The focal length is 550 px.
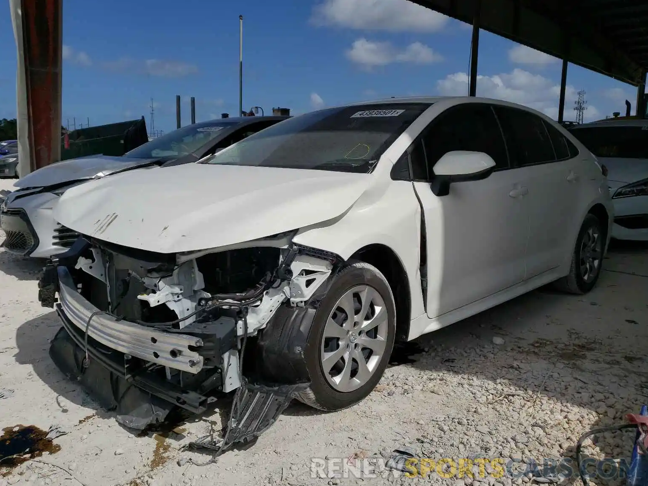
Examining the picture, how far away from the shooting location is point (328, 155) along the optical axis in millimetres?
3352

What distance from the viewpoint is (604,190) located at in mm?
5026

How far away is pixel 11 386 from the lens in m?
3.23

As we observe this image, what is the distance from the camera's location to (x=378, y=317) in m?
2.95

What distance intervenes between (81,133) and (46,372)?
9.19 metres

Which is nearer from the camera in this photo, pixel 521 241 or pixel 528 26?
pixel 521 241

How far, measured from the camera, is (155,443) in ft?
8.68

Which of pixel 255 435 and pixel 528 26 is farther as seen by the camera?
pixel 528 26

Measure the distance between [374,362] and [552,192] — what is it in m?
2.25

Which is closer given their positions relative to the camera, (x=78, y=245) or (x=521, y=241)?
(x=78, y=245)

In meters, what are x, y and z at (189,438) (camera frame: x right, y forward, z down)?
(-0.65, 2.67, 0.95)

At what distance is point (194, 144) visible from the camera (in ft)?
19.8

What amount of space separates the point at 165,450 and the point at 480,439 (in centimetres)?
148

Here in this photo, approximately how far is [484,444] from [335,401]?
731mm

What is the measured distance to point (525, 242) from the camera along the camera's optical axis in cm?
400

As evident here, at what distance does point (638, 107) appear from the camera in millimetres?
18874

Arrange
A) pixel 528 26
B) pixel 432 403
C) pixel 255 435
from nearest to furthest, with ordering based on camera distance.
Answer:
pixel 255 435, pixel 432 403, pixel 528 26

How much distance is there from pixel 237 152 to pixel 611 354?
288 cm

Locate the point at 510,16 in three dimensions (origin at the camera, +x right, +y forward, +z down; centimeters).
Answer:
(426, 1266, -518)

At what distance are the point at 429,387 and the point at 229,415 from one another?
117cm

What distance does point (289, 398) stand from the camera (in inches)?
102

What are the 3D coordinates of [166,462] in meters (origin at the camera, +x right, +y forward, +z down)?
(-0.71, 2.49, 0.99)

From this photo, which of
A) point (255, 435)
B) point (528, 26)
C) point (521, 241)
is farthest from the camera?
point (528, 26)
